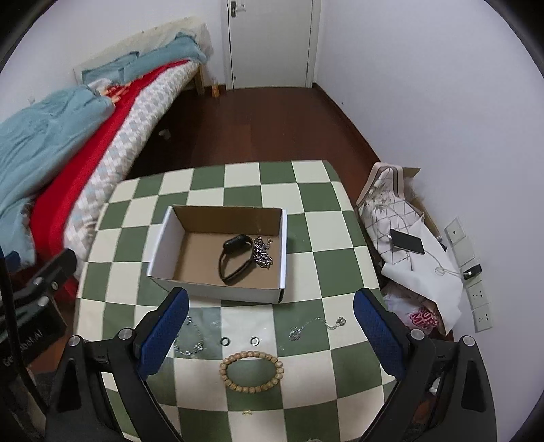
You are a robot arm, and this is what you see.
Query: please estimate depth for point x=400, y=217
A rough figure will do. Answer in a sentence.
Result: The depth of point x=400, y=217 is 71 cm.
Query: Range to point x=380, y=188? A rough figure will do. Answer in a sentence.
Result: The camera is separated from point x=380, y=188 by 71 cm.
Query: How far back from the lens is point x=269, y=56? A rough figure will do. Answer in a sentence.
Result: Relative to the camera, point x=269, y=56 sits at a depth of 160 cm.
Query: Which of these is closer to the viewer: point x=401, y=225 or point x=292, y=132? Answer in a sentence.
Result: Of point x=401, y=225 and point x=292, y=132, the lower depth value goes to point x=401, y=225.
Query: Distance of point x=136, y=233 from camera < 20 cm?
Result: No.
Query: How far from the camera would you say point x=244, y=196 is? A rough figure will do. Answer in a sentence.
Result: Point x=244, y=196 sits 41 cm from the camera.
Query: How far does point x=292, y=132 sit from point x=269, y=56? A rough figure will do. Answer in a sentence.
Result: The distance from point x=269, y=56 to point x=292, y=132 is 112 cm.
